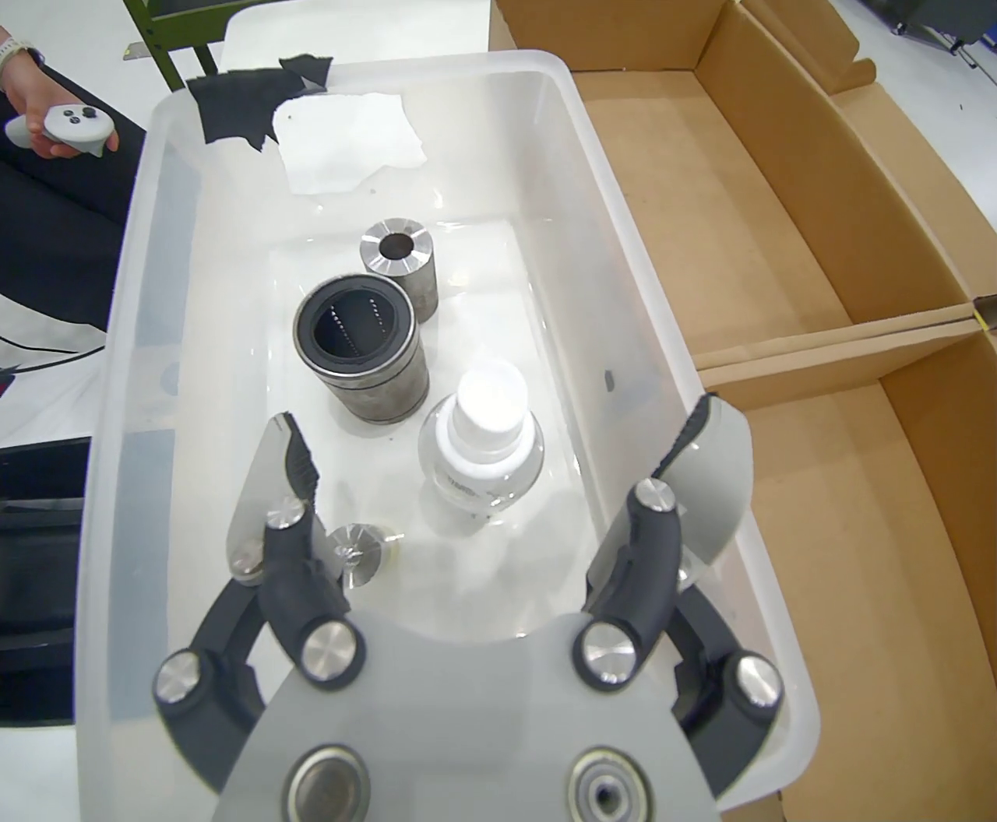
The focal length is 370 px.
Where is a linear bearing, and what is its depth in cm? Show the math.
Pixel: (364, 367)
Opposite edges: (305, 365), (419, 336)
Apparent size = sqrt((419 - 305)**2 + (365 - 336)**2) = 118 px
Real size ~ 4.6 cm
Distance from the camera = focal length * real size / apparent size = 370 * 4.6 / 118 = 14.4 cm
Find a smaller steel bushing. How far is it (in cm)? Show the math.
Pixel: (397, 265)
Opposite edges: (372, 226), (436, 288)
Apparent size = sqrt((436 - 372)**2 + (288 - 226)**2) = 89 px
Real size ~ 4.6 cm
Distance from the camera = focal length * real size / apparent size = 370 * 4.6 / 89 = 19.1 cm
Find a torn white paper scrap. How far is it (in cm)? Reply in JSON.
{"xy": [352, 142], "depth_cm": 19.5}
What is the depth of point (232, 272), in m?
0.222
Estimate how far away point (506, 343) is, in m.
0.232
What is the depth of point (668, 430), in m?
0.129
